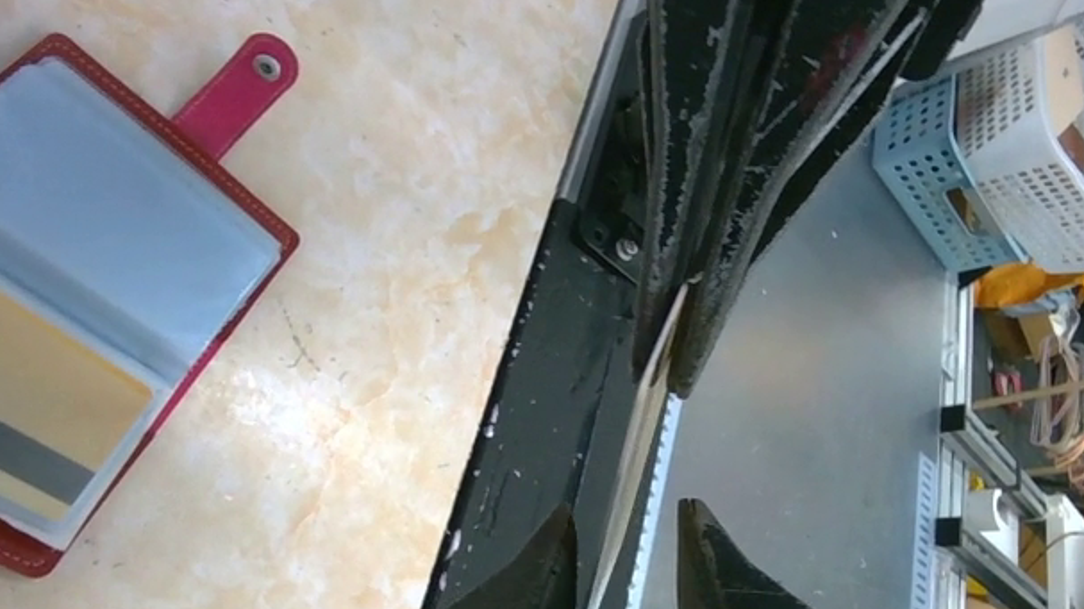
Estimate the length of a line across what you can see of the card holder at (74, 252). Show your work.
Real size ≈ 17.0 cm
Edge pixels: (78, 50), (78, 533)
Size in the image = 533 - 50 = 483 px
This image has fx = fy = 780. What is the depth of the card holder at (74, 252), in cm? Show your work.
Depth = focal length · real size / size in the image = 780 · 17.0 / 483 = 27.5 cm
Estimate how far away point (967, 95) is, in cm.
73.0
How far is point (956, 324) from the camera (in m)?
0.874
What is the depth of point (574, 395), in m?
0.427
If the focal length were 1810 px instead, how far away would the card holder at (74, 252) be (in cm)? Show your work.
Depth = focal length · real size / size in the image = 1810 · 17.0 / 483 = 63.7 cm
